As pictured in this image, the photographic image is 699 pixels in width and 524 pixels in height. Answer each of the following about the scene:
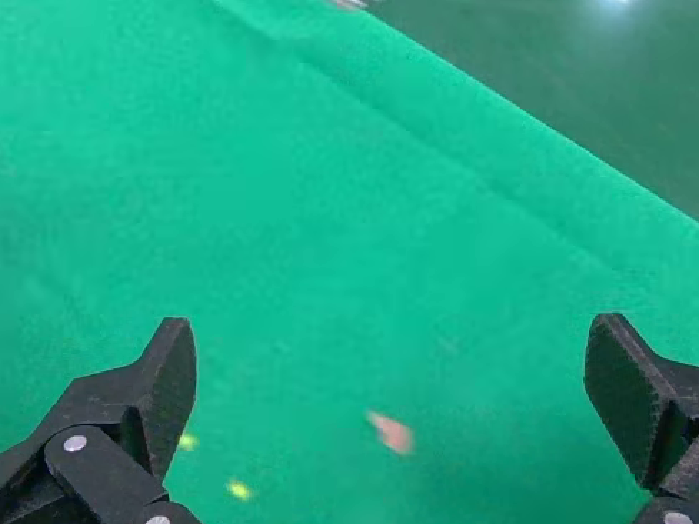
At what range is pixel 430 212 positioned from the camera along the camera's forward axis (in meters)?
0.519

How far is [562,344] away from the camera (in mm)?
449

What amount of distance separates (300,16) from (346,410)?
407mm

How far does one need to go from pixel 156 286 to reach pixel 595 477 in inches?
15.22

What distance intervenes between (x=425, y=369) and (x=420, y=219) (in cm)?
12.7

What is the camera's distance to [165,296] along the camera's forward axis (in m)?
0.547

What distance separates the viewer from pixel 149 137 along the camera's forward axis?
63.0 centimetres

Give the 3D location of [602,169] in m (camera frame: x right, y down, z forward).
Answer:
(0.200, -0.073, 0.496)

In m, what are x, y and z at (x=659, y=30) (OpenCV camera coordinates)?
(0.264, -0.197, 0.538)

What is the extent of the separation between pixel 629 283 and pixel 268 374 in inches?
11.16

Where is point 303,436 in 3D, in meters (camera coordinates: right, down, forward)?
(-0.035, 0.133, 0.469)

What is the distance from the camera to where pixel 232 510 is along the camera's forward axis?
0.459 m

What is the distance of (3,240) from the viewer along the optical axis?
0.619 meters

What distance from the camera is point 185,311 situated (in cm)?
53.6

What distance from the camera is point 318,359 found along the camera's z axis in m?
0.491

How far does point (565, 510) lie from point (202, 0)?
0.617 meters

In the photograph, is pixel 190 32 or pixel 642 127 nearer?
pixel 642 127

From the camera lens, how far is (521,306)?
46.7 centimetres

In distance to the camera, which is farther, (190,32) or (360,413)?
(190,32)

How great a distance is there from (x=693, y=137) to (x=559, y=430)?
0.837ft
